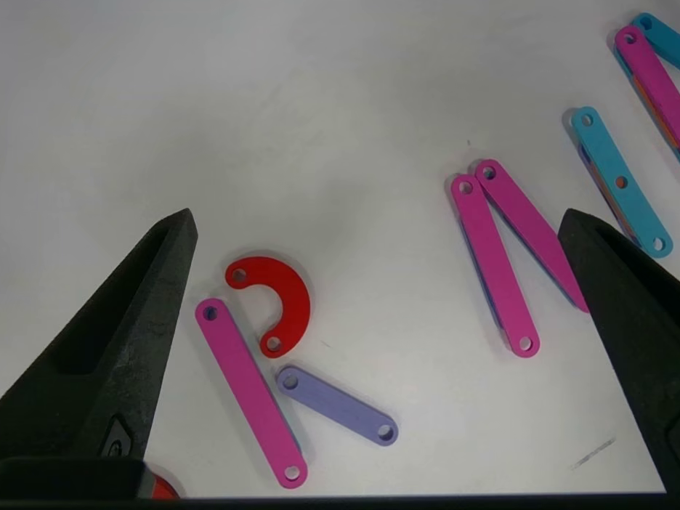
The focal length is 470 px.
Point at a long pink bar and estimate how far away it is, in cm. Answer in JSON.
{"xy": [506, 298], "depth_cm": 31.4}
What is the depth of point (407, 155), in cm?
32.8
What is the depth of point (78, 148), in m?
0.314
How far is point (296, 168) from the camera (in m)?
0.322
